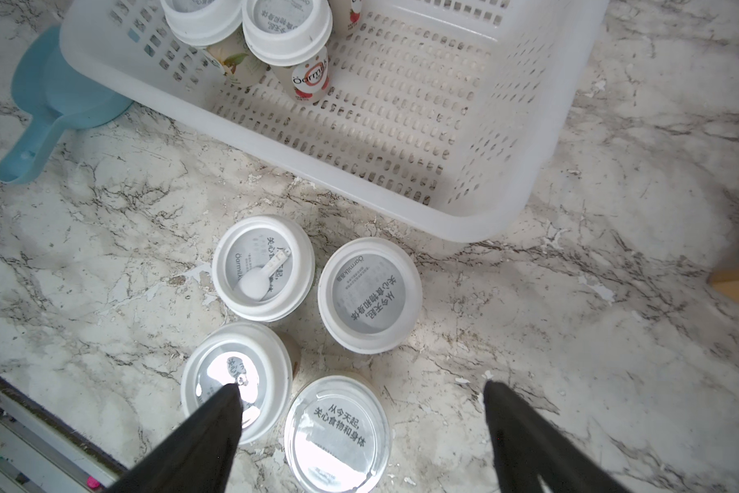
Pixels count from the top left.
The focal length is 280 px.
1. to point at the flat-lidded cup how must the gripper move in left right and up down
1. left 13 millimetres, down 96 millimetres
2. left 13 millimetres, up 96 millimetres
1. left 13 millimetres, down 96 millimetres
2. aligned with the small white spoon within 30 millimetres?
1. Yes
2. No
2. No
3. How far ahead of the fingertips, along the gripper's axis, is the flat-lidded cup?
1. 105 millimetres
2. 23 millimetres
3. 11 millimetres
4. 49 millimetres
4. 49 millimetres
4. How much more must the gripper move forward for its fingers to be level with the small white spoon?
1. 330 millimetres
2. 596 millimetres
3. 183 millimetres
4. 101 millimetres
4. 101 millimetres
